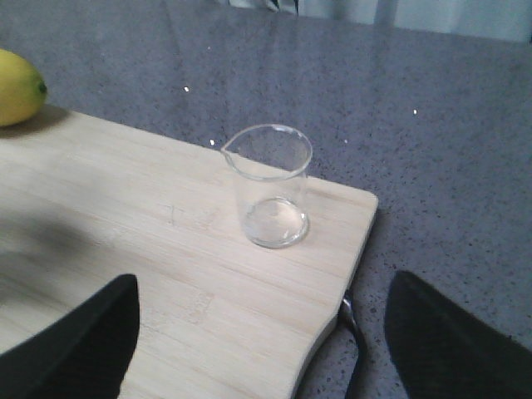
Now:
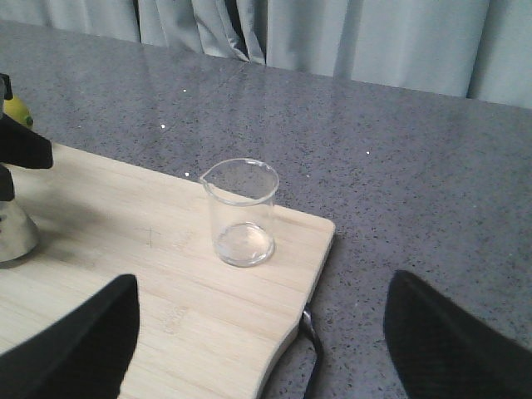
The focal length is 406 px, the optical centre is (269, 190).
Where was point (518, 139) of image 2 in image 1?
out of view
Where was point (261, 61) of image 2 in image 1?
[292, 9]
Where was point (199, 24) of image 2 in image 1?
out of view
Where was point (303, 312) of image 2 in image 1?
[343, 301]
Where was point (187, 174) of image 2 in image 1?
[212, 142]
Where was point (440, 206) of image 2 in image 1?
[501, 173]
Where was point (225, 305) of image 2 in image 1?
[254, 293]
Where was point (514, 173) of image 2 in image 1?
out of view
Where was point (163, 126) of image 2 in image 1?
[186, 89]
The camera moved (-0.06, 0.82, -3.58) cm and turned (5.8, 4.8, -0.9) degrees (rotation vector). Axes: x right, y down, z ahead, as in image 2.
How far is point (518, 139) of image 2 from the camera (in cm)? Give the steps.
Same point in image 1: out of view, so can't triangulate
Depth by eye ≈ 47.4 cm
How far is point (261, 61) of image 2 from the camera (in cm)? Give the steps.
Same point in image 1: (292, 9)
Lens distortion: small
Corrected for the turn = (292, 9) rotated by (-5.8, -4.8, 0.9) degrees = (260, 57)
Shift in y = 57 − 61 = -4 px, too small to triangulate
Depth by eye ≈ 63.7 cm
